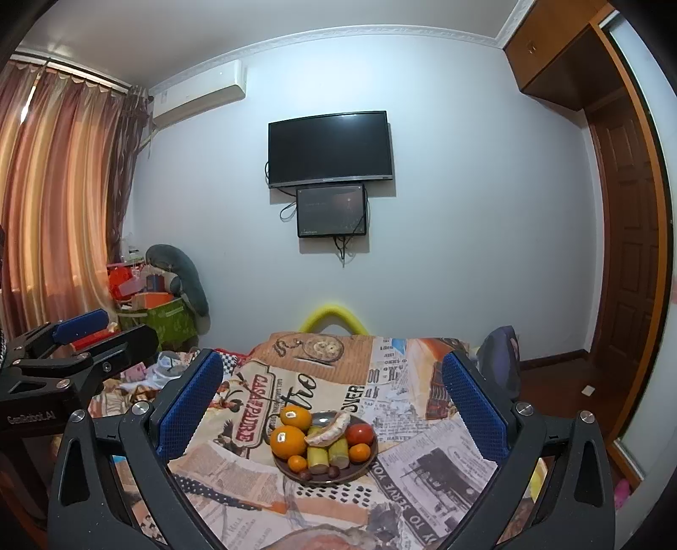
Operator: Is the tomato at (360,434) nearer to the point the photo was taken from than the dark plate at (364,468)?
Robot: no
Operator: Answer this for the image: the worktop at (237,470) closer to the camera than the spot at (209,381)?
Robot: no
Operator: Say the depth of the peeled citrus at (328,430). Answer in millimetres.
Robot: 401 mm
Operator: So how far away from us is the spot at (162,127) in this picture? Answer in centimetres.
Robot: 157.1 cm
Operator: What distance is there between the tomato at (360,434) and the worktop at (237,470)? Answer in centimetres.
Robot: 23.2 cm
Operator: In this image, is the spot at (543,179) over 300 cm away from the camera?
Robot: no
